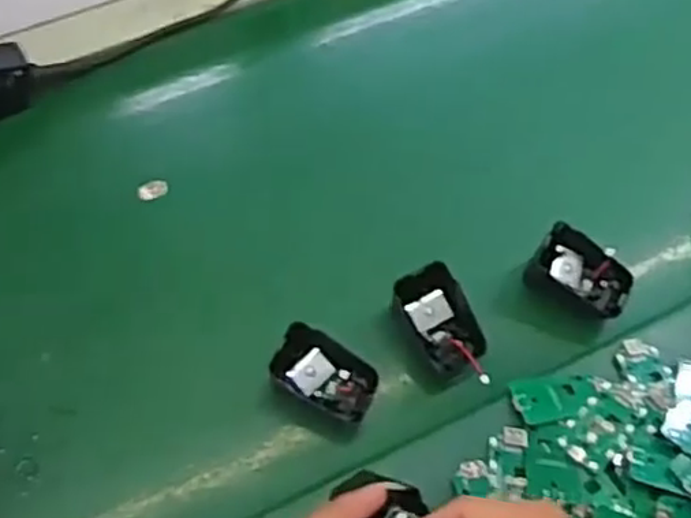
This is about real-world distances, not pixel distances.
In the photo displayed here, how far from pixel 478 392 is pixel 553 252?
115mm

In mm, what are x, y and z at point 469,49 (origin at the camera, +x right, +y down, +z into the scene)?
(112, -194, 760)

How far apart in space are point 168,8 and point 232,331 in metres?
0.288

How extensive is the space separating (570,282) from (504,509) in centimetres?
22.2

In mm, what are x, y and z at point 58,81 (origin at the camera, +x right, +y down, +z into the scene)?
(-240, -148, 649)

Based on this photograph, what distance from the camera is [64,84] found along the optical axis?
65.7 cm

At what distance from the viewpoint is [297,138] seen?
2.301 ft

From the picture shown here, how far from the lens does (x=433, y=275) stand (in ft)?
1.849

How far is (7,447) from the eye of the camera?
521 mm

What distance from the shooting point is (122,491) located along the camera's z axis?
61.5 centimetres

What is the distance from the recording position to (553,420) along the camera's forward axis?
0.546 meters

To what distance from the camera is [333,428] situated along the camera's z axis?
0.544 metres

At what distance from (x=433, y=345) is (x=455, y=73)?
0.296m

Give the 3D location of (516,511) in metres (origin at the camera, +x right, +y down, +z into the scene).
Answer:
(0.081, 0.122, 0.416)

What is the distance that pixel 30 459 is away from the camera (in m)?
0.532

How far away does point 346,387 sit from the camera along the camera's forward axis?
1.782ft
